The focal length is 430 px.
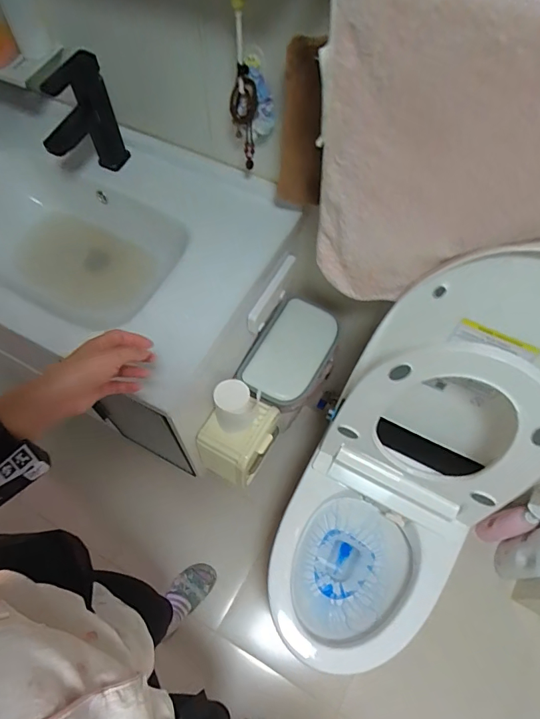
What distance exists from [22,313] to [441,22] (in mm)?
696

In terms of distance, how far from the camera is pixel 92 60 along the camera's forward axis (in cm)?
78.3

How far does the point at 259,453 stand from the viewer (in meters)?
0.871

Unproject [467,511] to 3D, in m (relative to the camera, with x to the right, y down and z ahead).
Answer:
(0.414, 0.339, 0.893)

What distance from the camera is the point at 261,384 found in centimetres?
91.8

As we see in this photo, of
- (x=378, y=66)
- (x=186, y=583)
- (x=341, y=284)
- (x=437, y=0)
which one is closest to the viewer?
(x=437, y=0)

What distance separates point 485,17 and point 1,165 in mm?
847

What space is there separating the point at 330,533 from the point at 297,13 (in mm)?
1015

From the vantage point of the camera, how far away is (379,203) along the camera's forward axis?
0.606m

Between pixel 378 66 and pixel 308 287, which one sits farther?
pixel 308 287

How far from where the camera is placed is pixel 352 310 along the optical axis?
1.053 metres

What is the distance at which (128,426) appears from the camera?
3.293ft

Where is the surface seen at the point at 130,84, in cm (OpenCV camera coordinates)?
(-29.6, -53.7, 97.2)

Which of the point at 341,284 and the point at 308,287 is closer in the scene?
the point at 341,284

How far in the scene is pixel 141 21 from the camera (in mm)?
815

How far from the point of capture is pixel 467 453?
0.954 meters

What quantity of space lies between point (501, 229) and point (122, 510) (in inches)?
41.27

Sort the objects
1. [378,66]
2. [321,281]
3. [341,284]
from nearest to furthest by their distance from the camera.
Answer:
[378,66]
[341,284]
[321,281]

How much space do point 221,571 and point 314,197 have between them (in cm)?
100.8

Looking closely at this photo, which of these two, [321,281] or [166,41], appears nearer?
[166,41]

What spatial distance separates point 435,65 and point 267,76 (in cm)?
32.8

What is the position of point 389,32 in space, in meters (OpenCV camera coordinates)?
(0.105, -0.289, 0.472)

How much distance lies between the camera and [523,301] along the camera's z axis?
682mm
